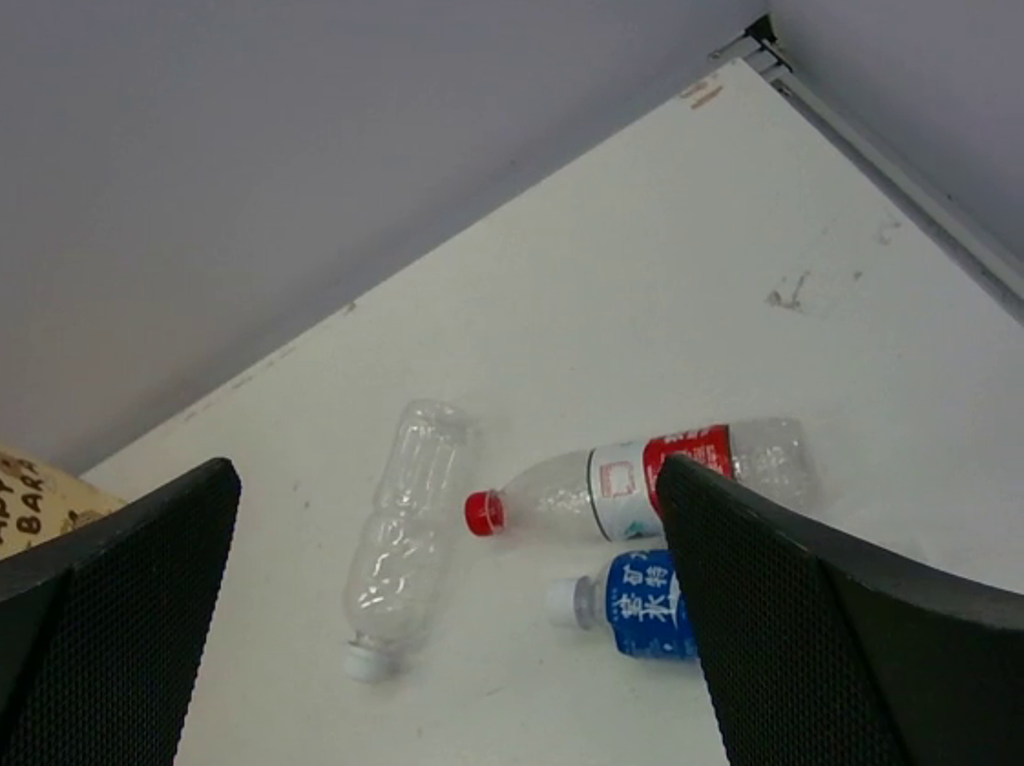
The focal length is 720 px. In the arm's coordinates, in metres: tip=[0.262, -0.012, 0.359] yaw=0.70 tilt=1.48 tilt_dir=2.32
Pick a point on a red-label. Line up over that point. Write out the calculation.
Red-label: pixel (709, 445)
Where the gripper would land: (777, 701)
Error right in the picture ≈ 0.004 m
Error up in the picture ≈ 0.132 m
Picture right, in the arm's axes = (cos(yaw), sin(yaw)) = (cos(0.70), sin(0.70)) = (0.765, 0.644)
Picture up, in the arm's axes = (-sin(yaw), cos(yaw)) = (-0.644, 0.765)
Move = error right × picture right + error up × picture up = 0.004 × (0.765, 0.644) + 0.132 × (-0.644, 0.765) = (-0.082, 0.104) m
Target = tip + move = (0.262, -0.012) + (-0.082, 0.104) = (0.180, 0.092) m
Distance to move = √((-0.082)² + 0.104²) = 0.132 m
Lined up to begin with (within 0.02 m)? 0.132 ≥ 0.02, so no
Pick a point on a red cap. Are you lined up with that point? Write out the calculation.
Red cap: pixel (482, 506)
Where the gripper would land: (777, 701)
Error right in the picture ≈ -0.158 m
Error up in the picture ≈ 0.135 m
Picture right, in the arm's axes = (cos(yaw), sin(yaw)) = (cos(0.70), sin(0.70)) = (0.765, 0.644)
Picture up, in the arm's axes = (-sin(yaw), cos(yaw)) = (-0.644, 0.765)
Move = error right × picture right + error up × picture up = -0.158 × (0.765, 0.644) + 0.135 × (-0.644, 0.765) = (-0.208, 0.002) m
Target = tip + move = (0.262, -0.012) + (-0.208, 0.002) = (0.054, -0.010) m
Distance to move = √((-0.208)² + 0.002²) = 0.208 m
Lined up (within 0.02 m)? 0.208 ≥ 0.02, so no
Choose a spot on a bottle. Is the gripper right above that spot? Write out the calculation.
Bottle: pixel (583, 495)
Where the gripper would land: (777, 701)
Error right in the picture ≈ -0.079 m
Error up in the picture ≈ 0.120 m
Picture right, in the arm's axes = (cos(yaw), sin(yaw)) = (cos(0.70), sin(0.70)) = (0.765, 0.644)
Picture up, in the arm's axes = (-sin(yaw), cos(yaw)) = (-0.644, 0.765)
Move = error right × picture right + error up × picture up = -0.079 × (0.765, 0.644) + 0.120 × (-0.644, 0.765) = (-0.138, 0.041) m
Target = tip + move = (0.262, -0.012) + (-0.138, 0.041) = (0.124, 0.029) m
Distance to move = √((-0.138)² + 0.041²) = 0.144 m
Lined up (within 0.02 m)? 0.144 ≥ 0.02, so no
